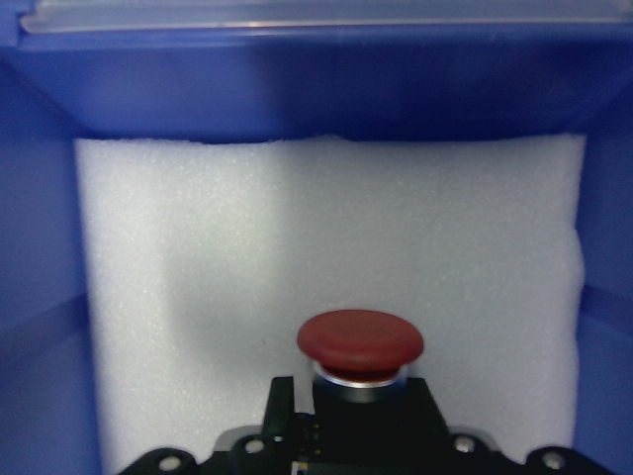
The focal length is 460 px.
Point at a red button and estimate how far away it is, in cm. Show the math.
Pixel: (359, 345)
Endpoints: (299, 345), (422, 345)
Apparent span = 422 - 299 = 123 px
Actual span ≈ 3.7 cm
Distance = focal length * actual span / apparent span = 460 * 3.7 / 123 = 13.8 cm
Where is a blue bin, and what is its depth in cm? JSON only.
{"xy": [433, 81], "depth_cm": 13.4}
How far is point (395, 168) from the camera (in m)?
0.16
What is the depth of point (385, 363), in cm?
12.9
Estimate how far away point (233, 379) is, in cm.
16.6
